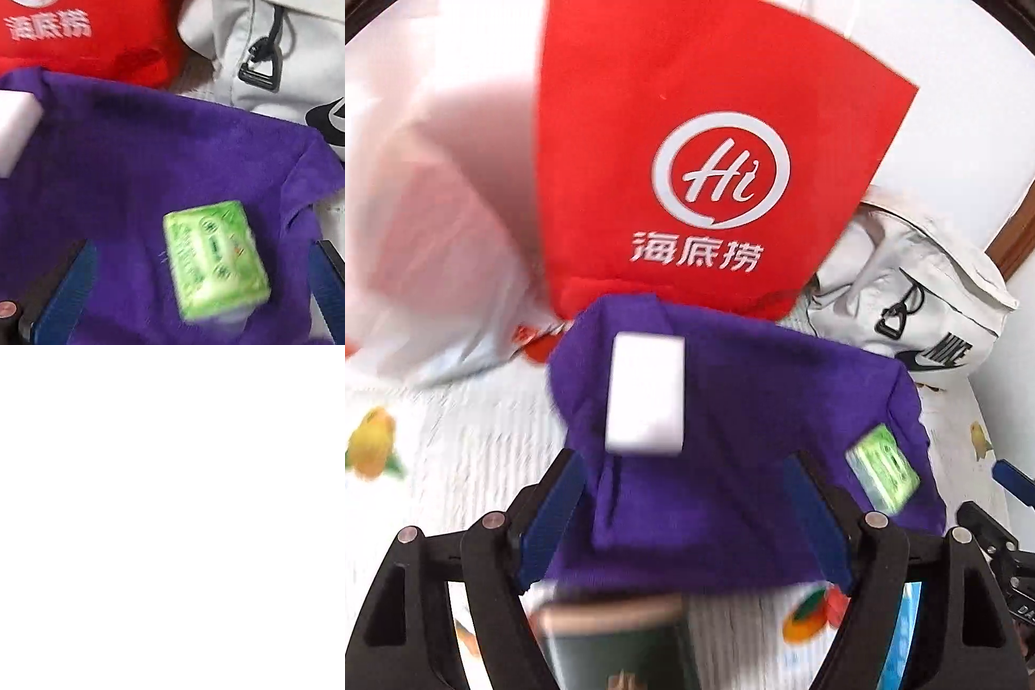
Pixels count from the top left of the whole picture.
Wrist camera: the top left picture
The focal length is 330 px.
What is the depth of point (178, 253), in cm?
20.2
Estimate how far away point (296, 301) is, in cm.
17.6
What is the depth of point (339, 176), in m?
0.232
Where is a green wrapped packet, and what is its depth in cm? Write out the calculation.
Location: (213, 261)
Edges: (171, 274), (258, 255)
Span in the image = √((258 − 171)² + (274 − 255)²) = 89 px
Actual span ≈ 5.6 cm
Distance = focal length × actual span / span in the image = 330 × 5.6 / 89 = 20.8 cm
